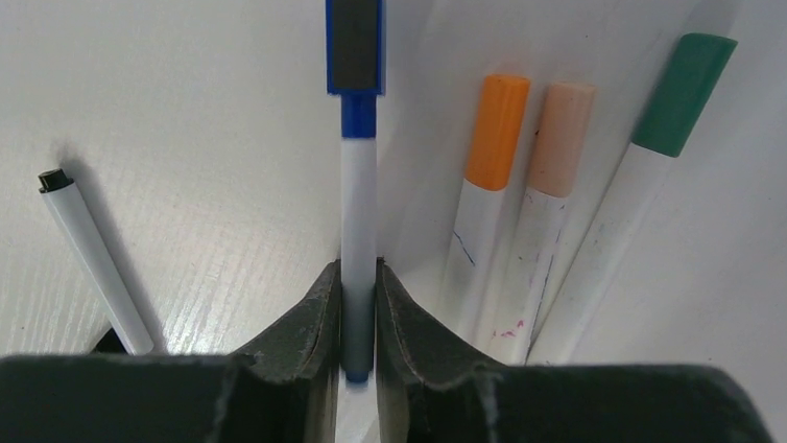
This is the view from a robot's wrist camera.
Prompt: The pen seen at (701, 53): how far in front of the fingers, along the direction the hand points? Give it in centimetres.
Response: 2.2 cm

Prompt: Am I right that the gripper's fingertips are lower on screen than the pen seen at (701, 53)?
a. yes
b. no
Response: a.

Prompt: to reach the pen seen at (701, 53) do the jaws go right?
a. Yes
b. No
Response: a.

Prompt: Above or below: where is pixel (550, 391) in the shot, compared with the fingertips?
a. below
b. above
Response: a.

